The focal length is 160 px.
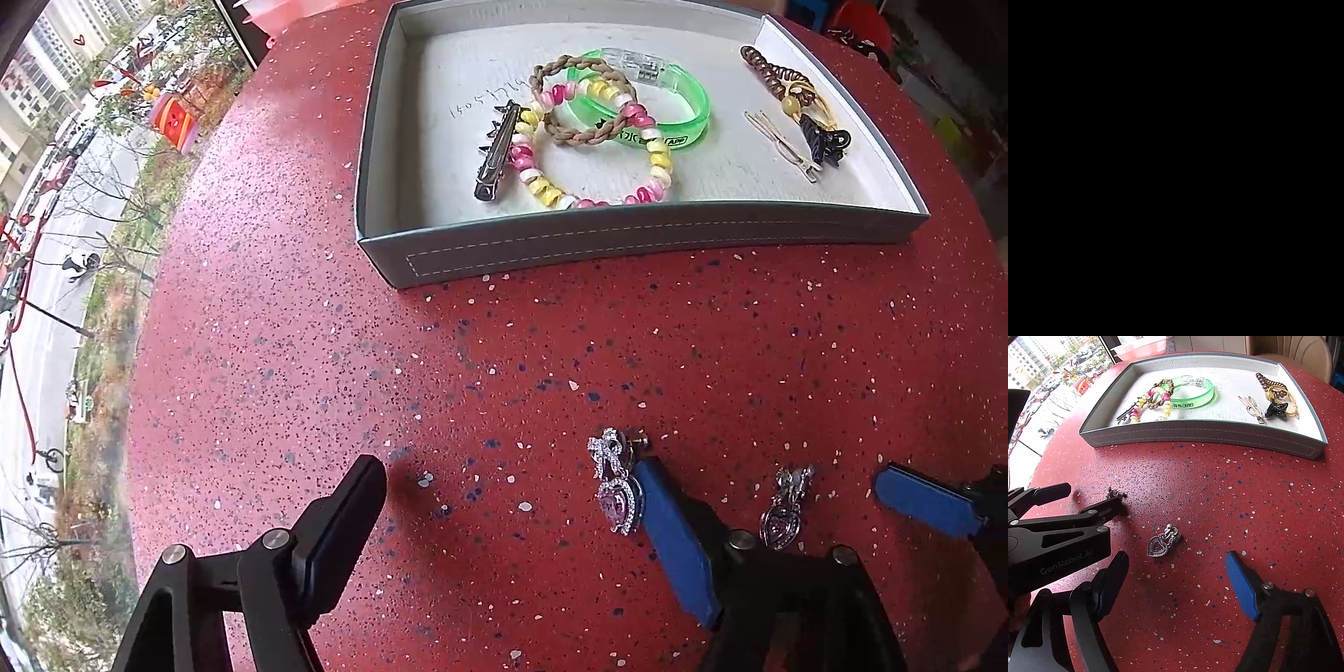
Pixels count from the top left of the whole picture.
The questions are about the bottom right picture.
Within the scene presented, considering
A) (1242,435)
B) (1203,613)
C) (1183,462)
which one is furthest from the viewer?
(1183,462)

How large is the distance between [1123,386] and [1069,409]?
3148 mm

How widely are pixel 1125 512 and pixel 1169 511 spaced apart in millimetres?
46

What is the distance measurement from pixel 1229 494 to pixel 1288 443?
83 millimetres

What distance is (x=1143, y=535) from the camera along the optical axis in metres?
0.142

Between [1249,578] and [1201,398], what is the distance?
0.195 meters

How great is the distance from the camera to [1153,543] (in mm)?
133

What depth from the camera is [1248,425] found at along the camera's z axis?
0.385 ft

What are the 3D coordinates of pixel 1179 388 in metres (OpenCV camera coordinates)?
(0.005, -0.178, 0.197)

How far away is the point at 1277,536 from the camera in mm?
118

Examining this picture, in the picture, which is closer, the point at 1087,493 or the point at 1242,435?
the point at 1242,435

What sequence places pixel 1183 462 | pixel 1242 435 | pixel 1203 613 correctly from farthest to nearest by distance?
pixel 1183 462, pixel 1242 435, pixel 1203 613

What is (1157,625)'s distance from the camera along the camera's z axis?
113 millimetres

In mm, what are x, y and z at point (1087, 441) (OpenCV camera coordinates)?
(-119, -86, 179)

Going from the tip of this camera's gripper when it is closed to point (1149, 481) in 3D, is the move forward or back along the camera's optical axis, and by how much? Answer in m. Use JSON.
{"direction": "forward", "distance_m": 0.031}

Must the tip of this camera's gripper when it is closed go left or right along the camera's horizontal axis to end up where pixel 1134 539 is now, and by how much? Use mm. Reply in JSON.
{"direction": "left", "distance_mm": 41}

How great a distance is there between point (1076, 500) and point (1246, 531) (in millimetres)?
195

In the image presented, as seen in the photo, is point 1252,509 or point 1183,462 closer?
point 1252,509

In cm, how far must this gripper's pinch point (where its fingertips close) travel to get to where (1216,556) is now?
3.3

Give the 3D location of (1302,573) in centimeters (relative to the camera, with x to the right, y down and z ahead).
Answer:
(11.7, 6.2, 10.1)

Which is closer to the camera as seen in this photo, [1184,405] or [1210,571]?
[1210,571]

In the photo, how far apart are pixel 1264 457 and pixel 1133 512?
14.5cm

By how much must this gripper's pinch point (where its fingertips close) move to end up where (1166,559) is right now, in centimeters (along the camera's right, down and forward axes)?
(-1.0, 0.5, 0.5)

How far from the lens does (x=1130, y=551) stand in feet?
0.460

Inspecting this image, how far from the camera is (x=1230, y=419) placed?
0.161 metres

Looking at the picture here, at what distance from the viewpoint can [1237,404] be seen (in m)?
0.167

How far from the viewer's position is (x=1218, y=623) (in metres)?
0.105
